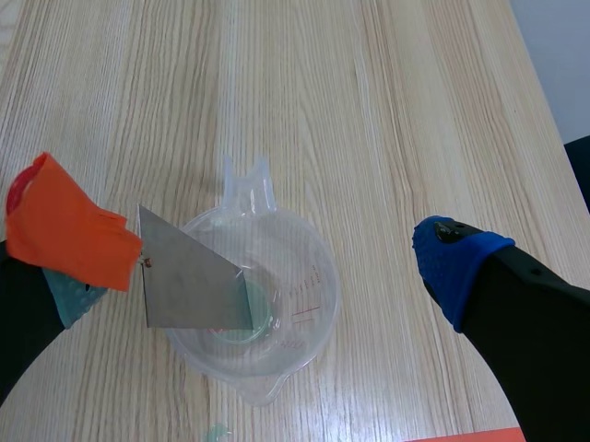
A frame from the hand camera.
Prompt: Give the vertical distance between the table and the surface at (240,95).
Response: Its height is 0.0 in.

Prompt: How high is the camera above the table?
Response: The camera is at 10.6 in.

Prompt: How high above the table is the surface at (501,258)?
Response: Its height is 8.0 in.

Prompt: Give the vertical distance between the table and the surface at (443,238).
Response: It's 7.4 in up.

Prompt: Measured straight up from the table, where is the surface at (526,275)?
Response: It's 8.2 in up.

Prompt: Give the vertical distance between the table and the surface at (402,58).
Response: It's 0.0 in up.

